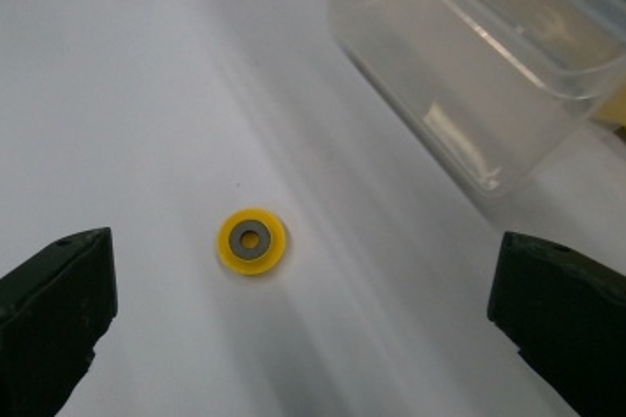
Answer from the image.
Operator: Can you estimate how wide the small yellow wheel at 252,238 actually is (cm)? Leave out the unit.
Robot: 2.9
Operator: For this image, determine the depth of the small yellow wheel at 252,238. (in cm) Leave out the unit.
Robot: 16.8
